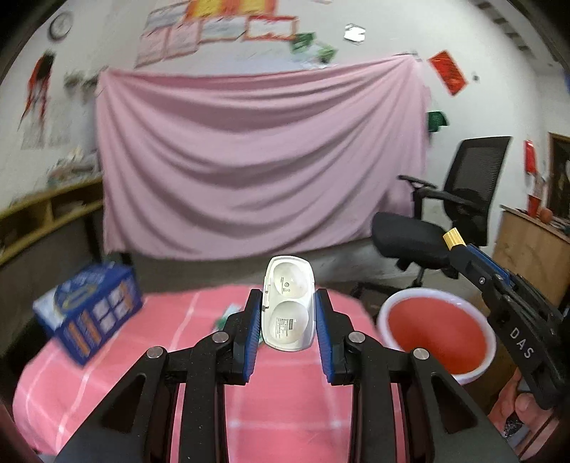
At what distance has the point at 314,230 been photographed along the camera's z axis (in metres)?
1.11

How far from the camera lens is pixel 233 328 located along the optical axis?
0.08 meters

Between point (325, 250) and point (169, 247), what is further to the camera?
point (325, 250)

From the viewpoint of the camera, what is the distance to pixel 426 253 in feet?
2.00

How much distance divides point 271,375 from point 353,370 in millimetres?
206

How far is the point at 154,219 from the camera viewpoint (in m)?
0.95

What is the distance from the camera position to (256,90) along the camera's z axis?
841 mm

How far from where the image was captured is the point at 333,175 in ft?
3.40

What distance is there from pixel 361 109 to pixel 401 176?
398mm

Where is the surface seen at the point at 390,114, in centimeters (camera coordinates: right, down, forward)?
(56.2, -67.7, 93.3)

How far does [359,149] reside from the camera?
3.279ft

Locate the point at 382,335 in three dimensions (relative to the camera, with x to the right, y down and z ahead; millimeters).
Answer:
(158, 157, 312)

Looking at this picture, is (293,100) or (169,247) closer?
(293,100)

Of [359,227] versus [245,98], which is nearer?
[245,98]

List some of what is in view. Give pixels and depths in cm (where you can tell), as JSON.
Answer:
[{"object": "wooden shelf", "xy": [43, 221]}, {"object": "blue printed carton", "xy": [89, 310]}, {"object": "white plastic blister tray", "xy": [289, 303], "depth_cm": 10.0}, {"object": "pink sheet", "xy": [257, 160], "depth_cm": 95.3}, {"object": "black office chair", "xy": [472, 222]}, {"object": "pink checked tablecloth", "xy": [278, 399], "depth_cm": 19.0}]

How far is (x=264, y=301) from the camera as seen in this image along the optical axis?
4.08 inches

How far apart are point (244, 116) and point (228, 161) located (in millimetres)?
228

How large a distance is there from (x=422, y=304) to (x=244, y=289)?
40.5cm
